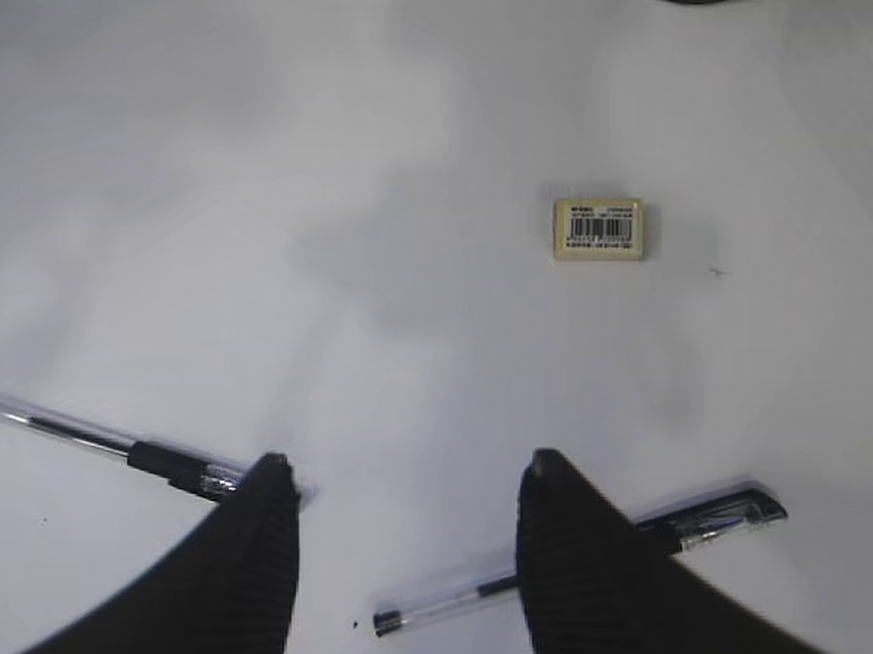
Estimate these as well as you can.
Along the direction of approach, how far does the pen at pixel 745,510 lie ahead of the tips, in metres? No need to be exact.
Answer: about 0.10 metres
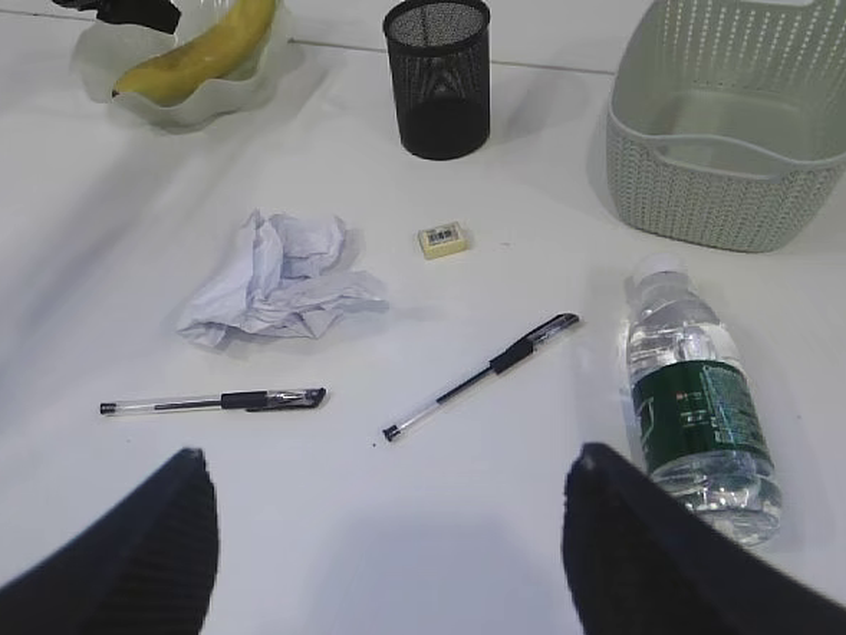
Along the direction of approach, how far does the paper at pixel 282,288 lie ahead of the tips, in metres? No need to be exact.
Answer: about 0.33 metres
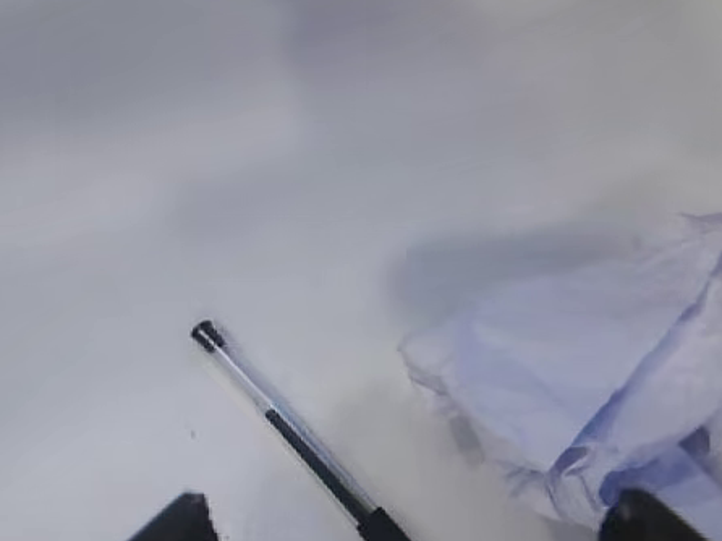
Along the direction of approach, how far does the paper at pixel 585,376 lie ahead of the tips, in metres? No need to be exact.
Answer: about 0.09 metres
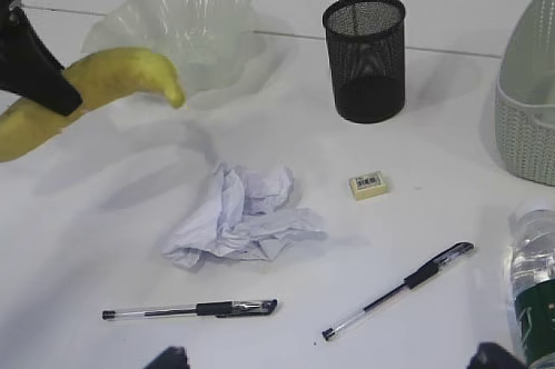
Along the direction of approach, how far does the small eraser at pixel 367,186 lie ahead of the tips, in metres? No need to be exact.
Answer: about 0.40 metres
